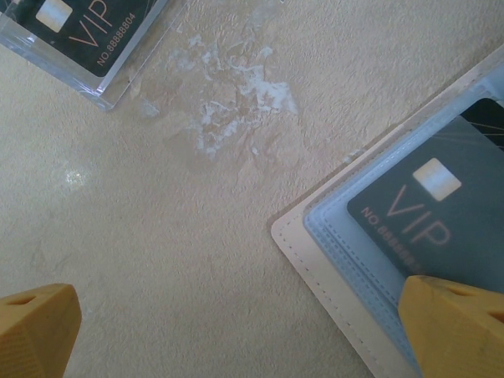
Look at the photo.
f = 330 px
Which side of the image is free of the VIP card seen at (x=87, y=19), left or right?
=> right
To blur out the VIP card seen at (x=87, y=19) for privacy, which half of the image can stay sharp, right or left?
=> right
